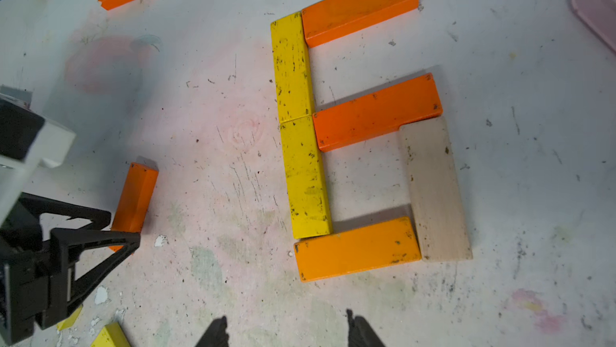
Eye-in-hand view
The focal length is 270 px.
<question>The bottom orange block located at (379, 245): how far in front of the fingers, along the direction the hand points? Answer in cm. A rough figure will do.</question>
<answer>~9 centimeters.</answer>
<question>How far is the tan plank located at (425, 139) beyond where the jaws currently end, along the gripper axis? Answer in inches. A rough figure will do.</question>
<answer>~5 inches.</answer>
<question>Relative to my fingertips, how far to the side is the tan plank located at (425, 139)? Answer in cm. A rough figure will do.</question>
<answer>Right: 10 centimeters.</answer>
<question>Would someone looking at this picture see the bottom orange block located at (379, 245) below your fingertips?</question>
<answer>No.</answer>
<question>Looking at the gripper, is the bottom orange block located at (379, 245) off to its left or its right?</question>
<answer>Right.</answer>
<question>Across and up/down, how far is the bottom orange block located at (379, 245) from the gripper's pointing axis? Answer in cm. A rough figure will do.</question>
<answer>Right: 7 centimeters, then down: 4 centimeters.</answer>
